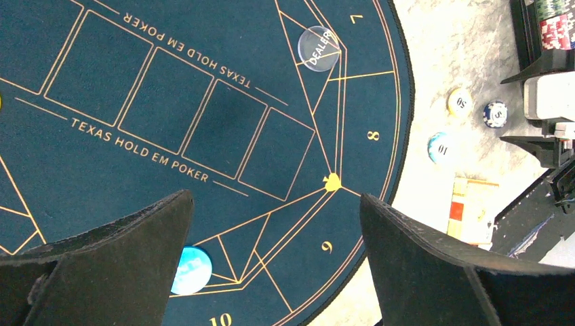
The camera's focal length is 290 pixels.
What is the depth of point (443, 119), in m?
0.407
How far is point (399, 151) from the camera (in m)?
0.380
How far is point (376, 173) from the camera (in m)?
0.371
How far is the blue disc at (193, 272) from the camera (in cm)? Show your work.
Real span ~ 4.8 cm
Opposite edges: (187, 294), (200, 249)
Apparent span = sqrt((200 - 187)**2 + (294 - 249)**2) = 47 px
Depth = focal length * real span / apparent span = 290 * 4.8 / 47 = 29.6 cm
